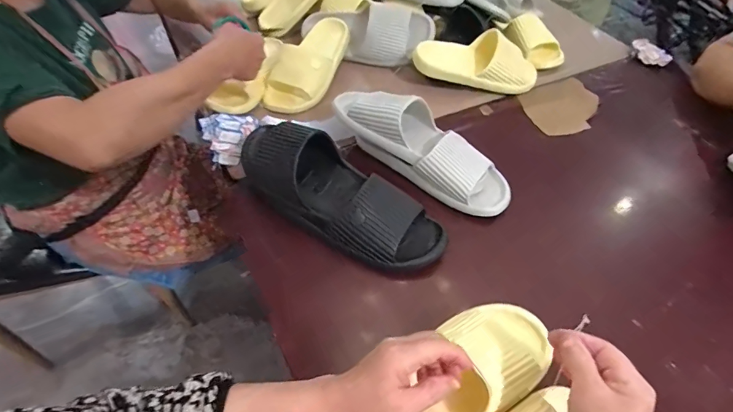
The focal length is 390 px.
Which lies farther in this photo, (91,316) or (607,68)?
(91,316)

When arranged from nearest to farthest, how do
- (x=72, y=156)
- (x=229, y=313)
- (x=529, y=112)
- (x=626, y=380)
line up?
(x=626, y=380), (x=72, y=156), (x=529, y=112), (x=229, y=313)

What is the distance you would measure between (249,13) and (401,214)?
0.688 meters

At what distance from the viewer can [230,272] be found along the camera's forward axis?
1255mm

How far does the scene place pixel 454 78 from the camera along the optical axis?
0.782 meters

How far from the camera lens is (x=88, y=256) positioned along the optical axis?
0.809 m

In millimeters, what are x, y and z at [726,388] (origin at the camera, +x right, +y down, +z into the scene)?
(460, 234, 486)

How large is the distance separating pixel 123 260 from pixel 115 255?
0.64 inches

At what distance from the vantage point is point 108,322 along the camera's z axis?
4.281 ft

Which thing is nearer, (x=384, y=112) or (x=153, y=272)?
(x=384, y=112)

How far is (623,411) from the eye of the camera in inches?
11.66

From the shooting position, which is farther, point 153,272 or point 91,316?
point 91,316

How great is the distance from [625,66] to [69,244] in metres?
1.279

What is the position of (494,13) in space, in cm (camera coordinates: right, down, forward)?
(28.8, -43.1, 87.9)

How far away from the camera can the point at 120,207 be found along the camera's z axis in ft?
2.645

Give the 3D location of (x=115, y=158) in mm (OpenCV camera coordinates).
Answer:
(-324, -62, 515)

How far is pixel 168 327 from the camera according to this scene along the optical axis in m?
1.236

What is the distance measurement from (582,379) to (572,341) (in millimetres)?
34

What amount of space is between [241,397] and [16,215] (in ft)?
2.221

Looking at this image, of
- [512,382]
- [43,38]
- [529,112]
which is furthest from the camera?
[529,112]

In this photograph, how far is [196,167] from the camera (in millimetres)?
923

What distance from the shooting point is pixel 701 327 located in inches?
21.32

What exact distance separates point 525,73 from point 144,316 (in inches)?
50.79
